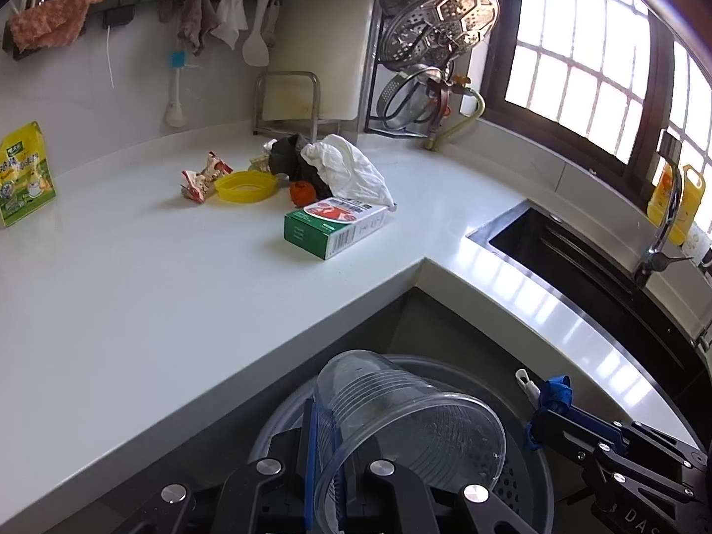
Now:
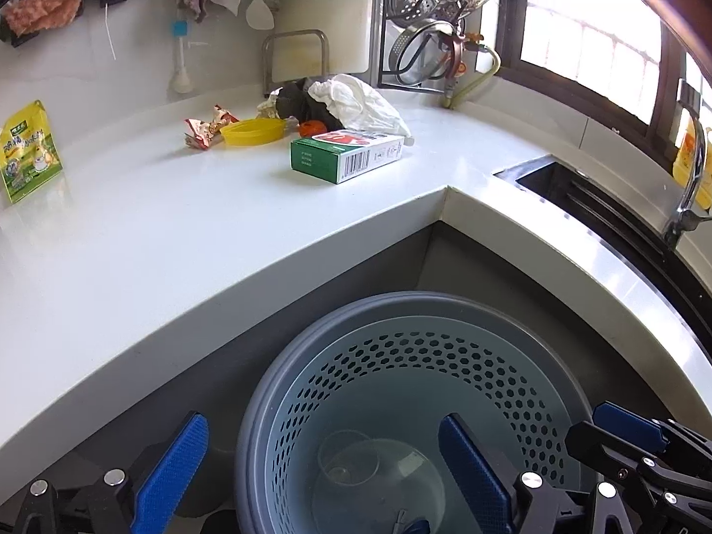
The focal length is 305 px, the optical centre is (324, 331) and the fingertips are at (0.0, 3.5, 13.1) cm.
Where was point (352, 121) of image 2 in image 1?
[341, 188]
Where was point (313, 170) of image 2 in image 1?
[304, 244]
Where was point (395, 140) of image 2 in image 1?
[379, 211]
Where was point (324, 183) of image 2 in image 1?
[313, 258]
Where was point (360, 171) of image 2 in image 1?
[346, 245]
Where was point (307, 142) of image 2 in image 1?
[299, 216]
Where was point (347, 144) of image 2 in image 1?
[336, 220]
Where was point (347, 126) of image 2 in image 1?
[335, 194]
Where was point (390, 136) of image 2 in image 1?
[375, 206]
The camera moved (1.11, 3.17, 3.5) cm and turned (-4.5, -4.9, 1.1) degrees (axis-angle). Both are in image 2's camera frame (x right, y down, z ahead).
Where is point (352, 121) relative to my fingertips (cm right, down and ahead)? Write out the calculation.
Same point in image 1: (341, 188)
Lens distortion: too large to triangulate
Depth ~ 24.2 cm
Right of the camera ~ 2.8 cm
Down from the camera ~ -20.3 cm
From the fingertips = (right, down, depth) - fingertips = (2.8, -20.3, 24.2) - (0.0, 3.5, 13.1) = (2.8, -23.8, 11.1) cm
Between the fingers? no
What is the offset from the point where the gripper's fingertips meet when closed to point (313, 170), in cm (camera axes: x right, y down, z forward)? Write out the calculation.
Same point in image 1: (304, 244)
Lens distortion: too large to triangulate
Depth ~ 21.7 cm
Right of the camera ~ -0.8 cm
Down from the camera ~ -12.7 cm
From the fingertips = (right, down, depth) - fingertips = (-0.8, -12.7, 21.7) - (0.0, 3.5, 13.1) = (-0.8, -16.2, 8.6) cm
Between the fingers? no
